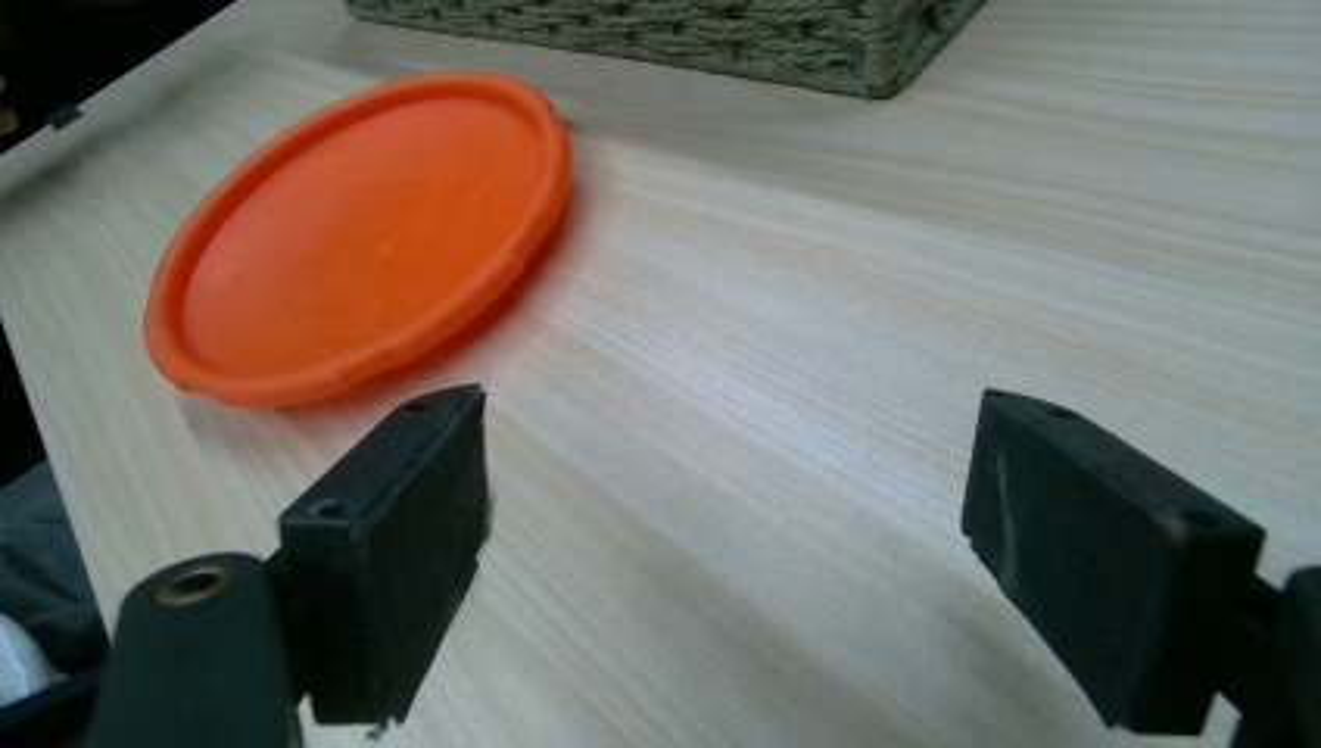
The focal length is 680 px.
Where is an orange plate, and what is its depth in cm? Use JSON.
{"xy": [372, 225], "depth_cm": 24.3}
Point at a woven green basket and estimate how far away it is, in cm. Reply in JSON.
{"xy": [852, 48], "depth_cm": 19.5}
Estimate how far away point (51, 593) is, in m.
0.33
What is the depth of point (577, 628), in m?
0.13
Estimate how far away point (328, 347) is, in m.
0.21
